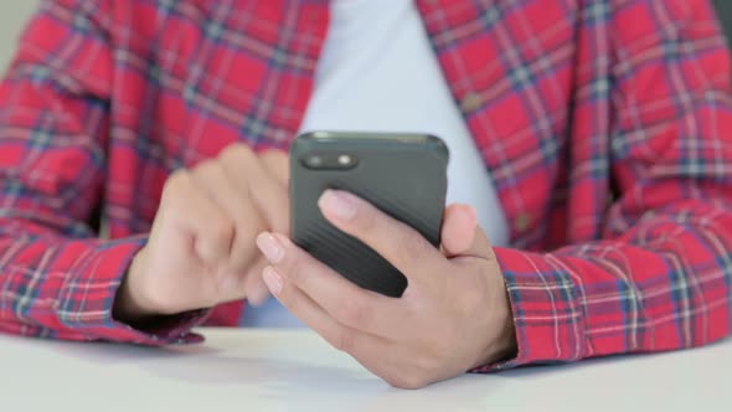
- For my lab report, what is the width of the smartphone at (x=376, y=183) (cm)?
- The width across the smartphone at (x=376, y=183) works out to 7.9 cm.
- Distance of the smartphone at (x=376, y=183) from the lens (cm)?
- The distance from the camera to the smartphone at (x=376, y=183) is 59.5 cm.
